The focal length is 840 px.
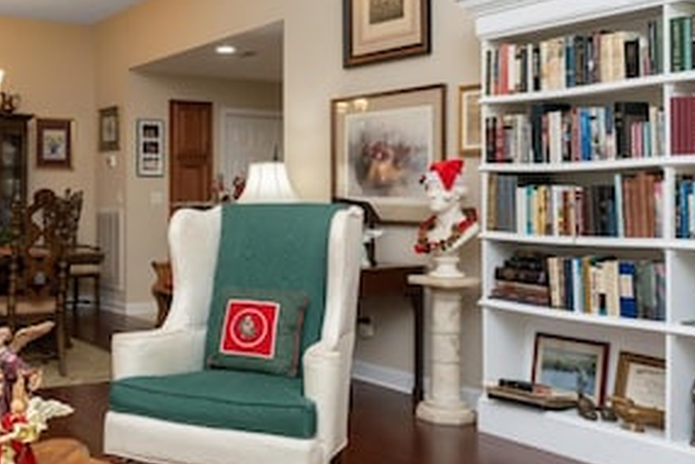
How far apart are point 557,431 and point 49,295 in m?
3.06

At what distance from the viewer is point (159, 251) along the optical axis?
7785mm

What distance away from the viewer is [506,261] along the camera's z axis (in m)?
4.22

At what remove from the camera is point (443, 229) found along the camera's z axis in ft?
14.2

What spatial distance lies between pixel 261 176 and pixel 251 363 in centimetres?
198

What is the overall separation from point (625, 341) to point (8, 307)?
3322mm

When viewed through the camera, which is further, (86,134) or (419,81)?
(86,134)

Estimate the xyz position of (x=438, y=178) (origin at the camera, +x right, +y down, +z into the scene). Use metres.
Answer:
(0.43, -0.26, 4.29)

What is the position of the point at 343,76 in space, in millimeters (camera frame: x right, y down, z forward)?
(-42, -964, 5273)

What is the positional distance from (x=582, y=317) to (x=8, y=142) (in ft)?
18.2

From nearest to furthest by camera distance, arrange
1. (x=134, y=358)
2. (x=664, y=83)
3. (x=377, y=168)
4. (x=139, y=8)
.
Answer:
(x=134, y=358)
(x=664, y=83)
(x=377, y=168)
(x=139, y=8)

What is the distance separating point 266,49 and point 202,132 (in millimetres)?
1507

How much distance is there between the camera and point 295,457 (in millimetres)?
2449

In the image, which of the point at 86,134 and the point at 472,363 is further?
the point at 86,134

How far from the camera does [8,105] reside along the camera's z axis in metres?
7.18

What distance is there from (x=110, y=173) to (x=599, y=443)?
5.44 metres

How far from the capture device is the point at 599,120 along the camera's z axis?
378 cm

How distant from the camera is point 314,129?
549cm

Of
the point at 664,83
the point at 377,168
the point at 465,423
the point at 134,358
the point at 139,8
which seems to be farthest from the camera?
the point at 139,8

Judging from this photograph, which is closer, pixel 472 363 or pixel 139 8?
pixel 472 363

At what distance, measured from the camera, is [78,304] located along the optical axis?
7.84 m

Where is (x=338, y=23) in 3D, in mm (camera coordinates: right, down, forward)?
(-72, -1302, 5295)

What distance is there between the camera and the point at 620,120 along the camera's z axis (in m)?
3.70
